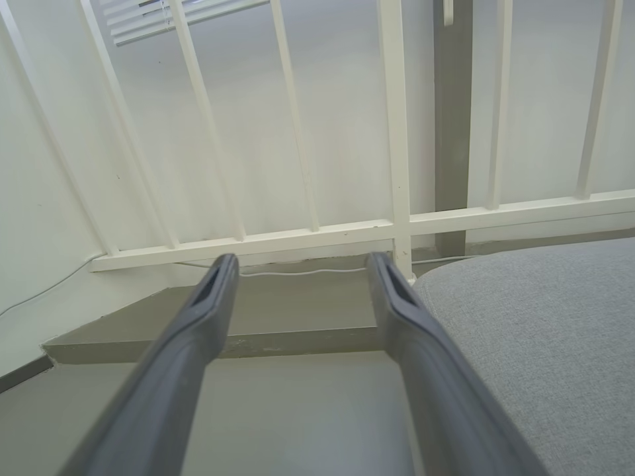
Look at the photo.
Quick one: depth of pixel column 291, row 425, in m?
0.622
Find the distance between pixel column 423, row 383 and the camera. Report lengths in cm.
6.9
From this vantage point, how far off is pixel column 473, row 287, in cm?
39.2
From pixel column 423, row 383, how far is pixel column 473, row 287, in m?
0.362
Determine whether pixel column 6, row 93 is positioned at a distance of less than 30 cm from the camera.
Nope
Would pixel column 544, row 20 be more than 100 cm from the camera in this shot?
Nope
